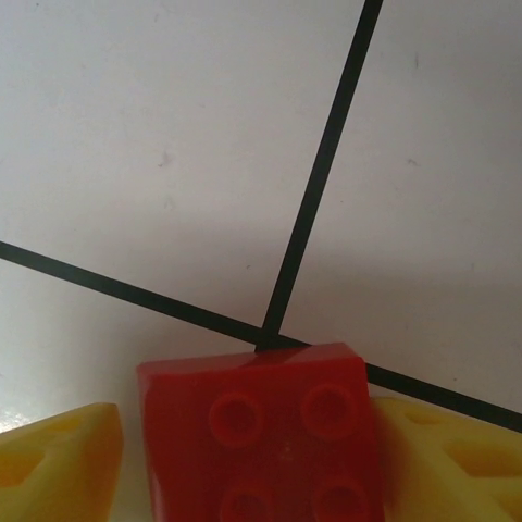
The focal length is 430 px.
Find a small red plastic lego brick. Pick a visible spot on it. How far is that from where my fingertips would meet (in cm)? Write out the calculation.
Where the fingertips would meet: at (239, 424), depth: about 9.3 cm
Small red plastic lego brick: at (258, 437), depth: about 7.2 cm
Ahead = object depth - fingertip depth = 7.2 - 9.3 = -2.1 cm
Right of the fingertips: about 0.3 cm
Down from the fingertips: about -0.5 cm
Distance = sqrt(ahead^2 + right^2 + down^2) = sqrt((-2.1)^2 + 0.3^2 + (-0.5)^2) = 2.2 cm
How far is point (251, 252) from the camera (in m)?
0.099
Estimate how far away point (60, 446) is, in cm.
7.0
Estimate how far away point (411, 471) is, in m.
0.070
